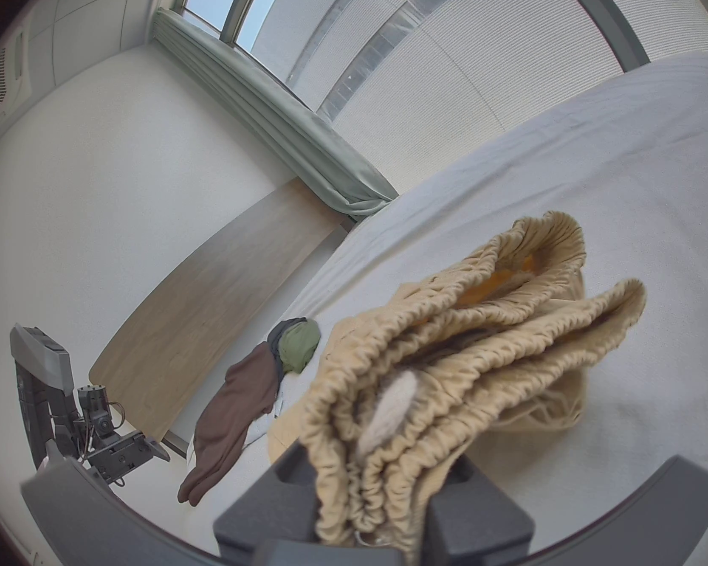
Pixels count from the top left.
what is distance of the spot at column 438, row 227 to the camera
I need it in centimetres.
39.0 cm, roughly.
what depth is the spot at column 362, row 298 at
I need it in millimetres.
The depth is 416 mm.
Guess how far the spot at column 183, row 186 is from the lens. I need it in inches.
Maybe 36.2 in.
